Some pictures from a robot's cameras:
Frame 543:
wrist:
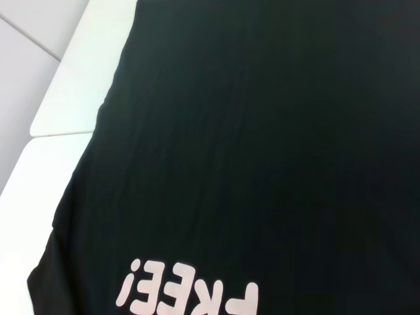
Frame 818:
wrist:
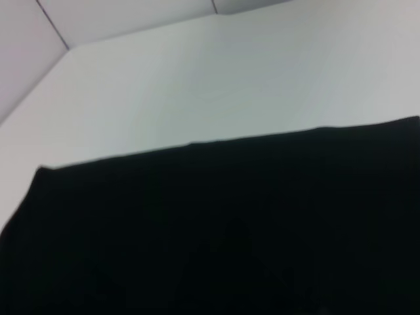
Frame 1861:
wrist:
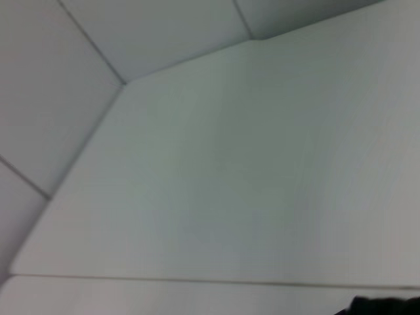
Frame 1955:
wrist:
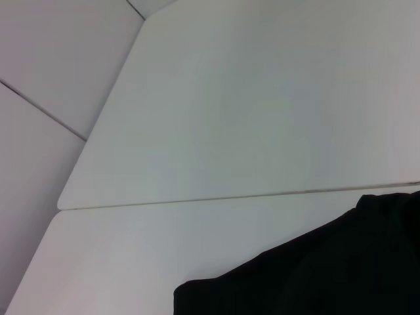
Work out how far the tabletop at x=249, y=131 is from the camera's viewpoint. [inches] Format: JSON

{"result_in": 22.5}

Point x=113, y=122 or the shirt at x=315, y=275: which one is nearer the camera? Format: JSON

{"result": "shirt at x=315, y=275"}

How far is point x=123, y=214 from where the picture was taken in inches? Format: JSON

{"result_in": 25.9}

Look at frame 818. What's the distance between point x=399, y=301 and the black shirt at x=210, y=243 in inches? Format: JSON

{"result_in": 6.8}

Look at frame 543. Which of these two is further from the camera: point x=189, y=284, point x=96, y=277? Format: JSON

{"result": "point x=96, y=277"}

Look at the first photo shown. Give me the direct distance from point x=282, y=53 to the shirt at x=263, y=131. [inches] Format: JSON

{"result_in": 3.8}

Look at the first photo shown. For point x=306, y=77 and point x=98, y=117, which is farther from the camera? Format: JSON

{"result": "point x=98, y=117"}

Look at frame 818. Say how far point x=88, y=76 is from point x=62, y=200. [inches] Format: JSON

{"result_in": 13.9}

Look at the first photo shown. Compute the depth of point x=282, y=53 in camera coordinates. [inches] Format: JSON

{"result_in": 17.4}

